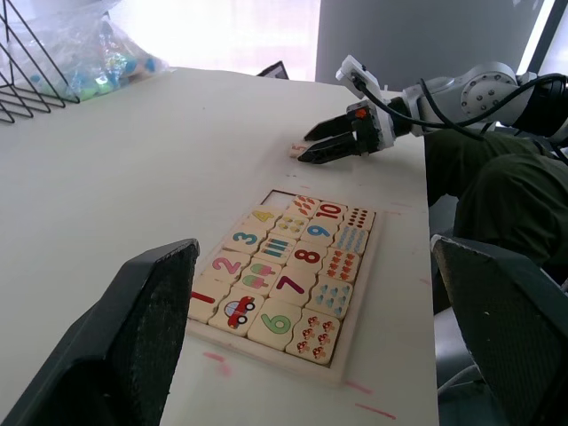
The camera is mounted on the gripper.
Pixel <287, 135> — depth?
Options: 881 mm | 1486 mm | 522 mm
522 mm
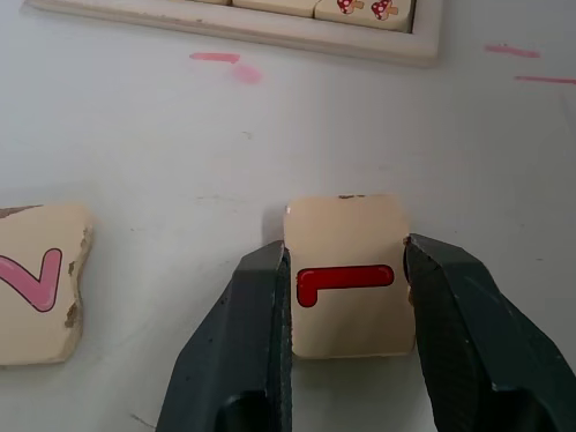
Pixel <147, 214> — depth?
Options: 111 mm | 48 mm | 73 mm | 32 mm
111 mm
